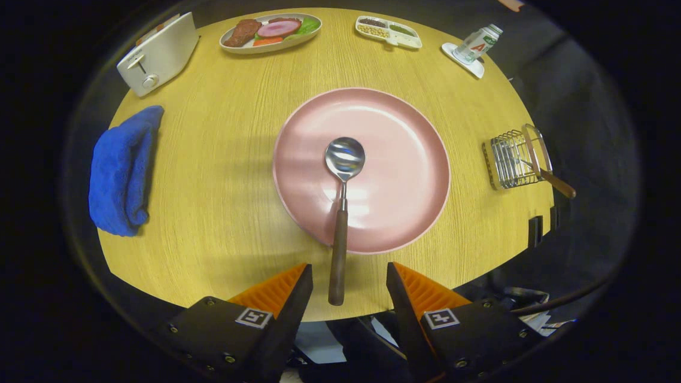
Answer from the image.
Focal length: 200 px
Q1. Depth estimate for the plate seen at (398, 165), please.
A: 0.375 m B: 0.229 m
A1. B: 0.229 m

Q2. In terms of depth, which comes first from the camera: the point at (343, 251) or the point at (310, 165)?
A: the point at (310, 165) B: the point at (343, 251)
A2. B: the point at (343, 251)

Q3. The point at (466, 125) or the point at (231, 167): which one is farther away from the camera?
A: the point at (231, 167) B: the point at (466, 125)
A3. B: the point at (466, 125)

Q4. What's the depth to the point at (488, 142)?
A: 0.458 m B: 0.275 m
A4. B: 0.275 m

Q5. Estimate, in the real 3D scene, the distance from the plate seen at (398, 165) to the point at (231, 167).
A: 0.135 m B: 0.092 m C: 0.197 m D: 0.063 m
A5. C: 0.197 m

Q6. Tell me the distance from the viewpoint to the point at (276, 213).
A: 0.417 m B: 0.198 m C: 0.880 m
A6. B: 0.198 m

